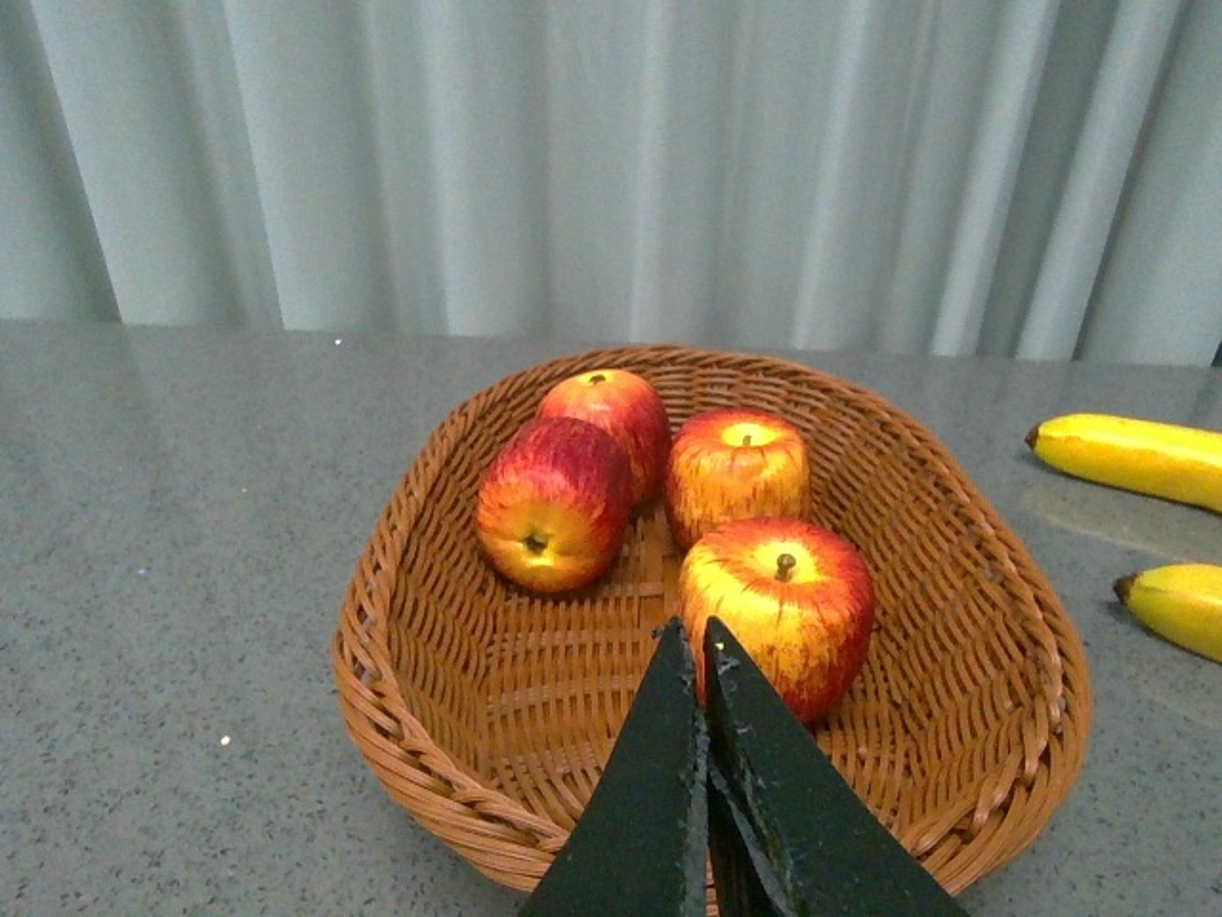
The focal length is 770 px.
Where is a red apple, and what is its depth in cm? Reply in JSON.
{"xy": [739, 467], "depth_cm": 32.3}
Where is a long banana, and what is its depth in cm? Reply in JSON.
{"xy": [1148, 457], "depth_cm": 43.9}
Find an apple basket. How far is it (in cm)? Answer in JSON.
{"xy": [485, 692], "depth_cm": 28.6}
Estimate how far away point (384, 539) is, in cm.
28.0
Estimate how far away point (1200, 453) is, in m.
0.429
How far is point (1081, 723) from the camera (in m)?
0.206
